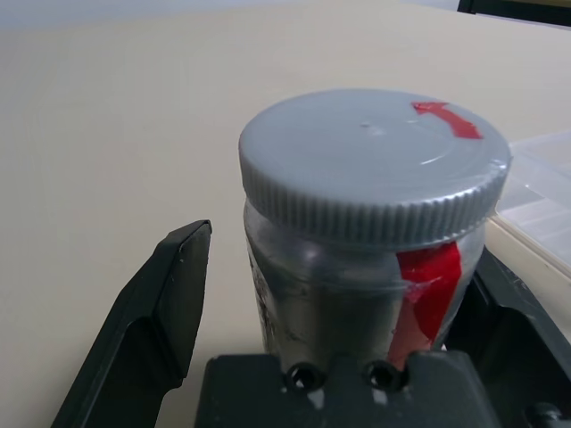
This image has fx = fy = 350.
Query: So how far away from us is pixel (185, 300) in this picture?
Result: 4 inches
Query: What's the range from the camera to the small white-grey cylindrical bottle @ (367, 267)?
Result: 3 inches
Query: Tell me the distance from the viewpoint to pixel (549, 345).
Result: 3 inches
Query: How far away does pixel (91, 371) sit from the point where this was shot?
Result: 3 inches
